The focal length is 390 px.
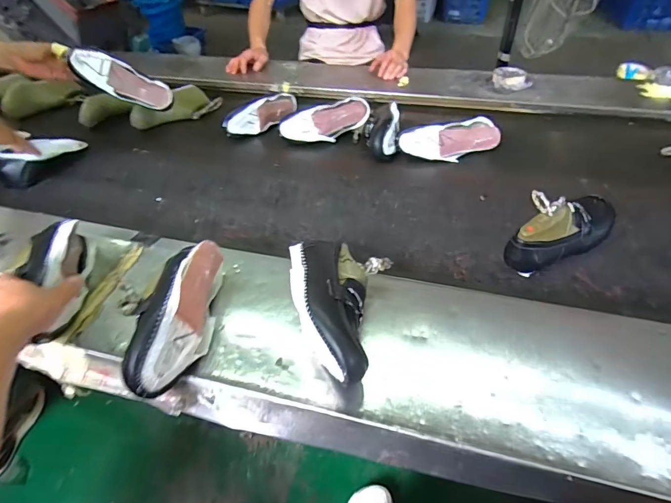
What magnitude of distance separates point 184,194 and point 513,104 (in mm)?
883

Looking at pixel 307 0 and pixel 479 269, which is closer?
pixel 479 269

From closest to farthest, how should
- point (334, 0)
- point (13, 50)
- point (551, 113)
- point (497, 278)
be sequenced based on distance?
point (497, 278), point (13, 50), point (551, 113), point (334, 0)

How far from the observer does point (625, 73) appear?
4.046 ft

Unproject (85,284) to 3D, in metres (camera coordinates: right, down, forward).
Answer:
(-0.380, 0.051, 0.595)

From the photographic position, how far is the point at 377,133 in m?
0.869

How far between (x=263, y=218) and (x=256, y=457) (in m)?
0.718

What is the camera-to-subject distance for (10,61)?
86.9 cm

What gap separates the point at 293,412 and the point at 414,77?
1.052 metres

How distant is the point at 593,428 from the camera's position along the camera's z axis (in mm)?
424

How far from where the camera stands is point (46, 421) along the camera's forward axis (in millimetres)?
1167

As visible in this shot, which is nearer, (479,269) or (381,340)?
(381,340)

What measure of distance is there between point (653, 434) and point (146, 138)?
115.6cm

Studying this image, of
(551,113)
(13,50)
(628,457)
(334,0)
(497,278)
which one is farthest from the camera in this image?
(334,0)

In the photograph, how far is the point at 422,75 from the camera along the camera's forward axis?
3.867ft

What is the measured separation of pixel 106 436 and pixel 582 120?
1.575 m

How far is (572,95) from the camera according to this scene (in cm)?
107.6

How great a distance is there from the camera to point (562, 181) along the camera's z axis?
83.5cm

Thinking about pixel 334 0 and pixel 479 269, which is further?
pixel 334 0

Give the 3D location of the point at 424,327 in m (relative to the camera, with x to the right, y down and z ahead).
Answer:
(0.118, 0.101, 0.521)

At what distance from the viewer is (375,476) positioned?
1.064m

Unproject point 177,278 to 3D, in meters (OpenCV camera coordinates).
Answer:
(-0.200, 0.035, 0.495)

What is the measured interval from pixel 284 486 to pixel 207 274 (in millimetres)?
734
